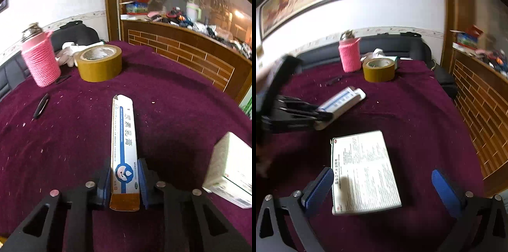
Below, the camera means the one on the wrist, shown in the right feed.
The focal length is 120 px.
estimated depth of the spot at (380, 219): 4.5 in
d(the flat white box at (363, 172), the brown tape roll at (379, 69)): 12.0 in
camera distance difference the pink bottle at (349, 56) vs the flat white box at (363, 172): 11.0 in
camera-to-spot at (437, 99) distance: 10.8 in
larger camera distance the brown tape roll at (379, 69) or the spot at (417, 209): The brown tape roll at (379, 69)
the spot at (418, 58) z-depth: 46.0 in
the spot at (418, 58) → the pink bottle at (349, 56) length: 41.9 in
